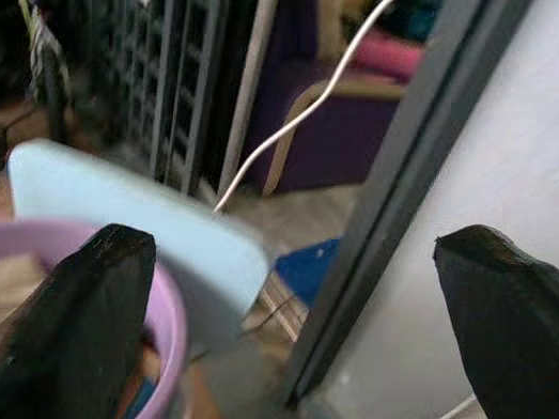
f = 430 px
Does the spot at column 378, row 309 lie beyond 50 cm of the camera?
yes
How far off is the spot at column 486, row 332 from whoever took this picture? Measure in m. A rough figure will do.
approx. 0.08 m
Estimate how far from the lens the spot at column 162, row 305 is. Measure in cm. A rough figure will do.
approx. 45 cm
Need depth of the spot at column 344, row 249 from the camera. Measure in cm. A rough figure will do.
approx. 77 cm
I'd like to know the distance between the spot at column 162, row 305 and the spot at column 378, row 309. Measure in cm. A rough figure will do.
approx. 47 cm
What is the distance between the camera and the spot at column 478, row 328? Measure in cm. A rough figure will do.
approx. 9 cm
